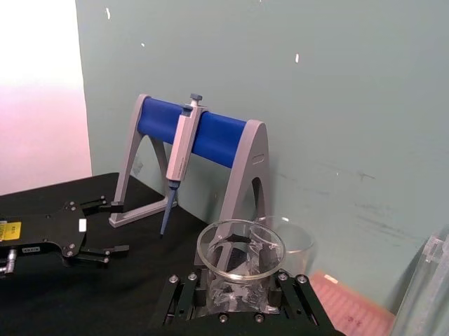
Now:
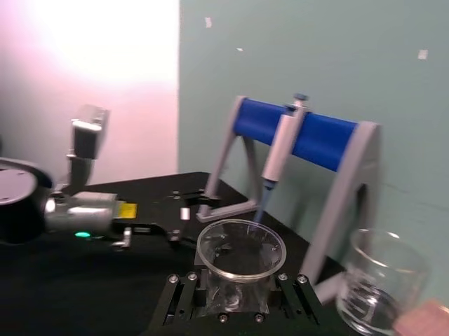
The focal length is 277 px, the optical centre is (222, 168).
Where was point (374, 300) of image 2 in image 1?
hidden
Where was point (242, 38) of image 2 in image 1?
[143, 32]
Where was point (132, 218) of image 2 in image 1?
[15, 238]
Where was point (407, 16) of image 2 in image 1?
[283, 23]
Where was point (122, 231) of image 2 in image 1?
[6, 255]
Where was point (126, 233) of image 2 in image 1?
[10, 257]
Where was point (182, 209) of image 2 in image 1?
[81, 220]
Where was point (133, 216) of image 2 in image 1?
[17, 237]
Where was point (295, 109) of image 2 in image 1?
[190, 109]
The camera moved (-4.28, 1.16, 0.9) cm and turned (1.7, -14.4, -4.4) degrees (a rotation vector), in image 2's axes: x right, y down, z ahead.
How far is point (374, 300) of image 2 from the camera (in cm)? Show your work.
In image 1: hidden, so can't triangulate
Depth ≈ 34.7 cm
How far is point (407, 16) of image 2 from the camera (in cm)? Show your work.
In image 1: (283, 23)
Lens distortion: small
Without the rotation = (283, 23) rotated by (-1.7, 14.4, 4.4) degrees = (372, 28)
Shift in x = 372 - 407 = -35 px
Pixels from centre = 372 - 222 = 150 px
Depth = (focal length × move right - pixels from centre × move ahead) / shift = (277 × (-4.28) - 150 × 0.9) / (-35) = (-1185.56 - 135) / (-35) = -1320.56 / (-35) = 37.7 cm
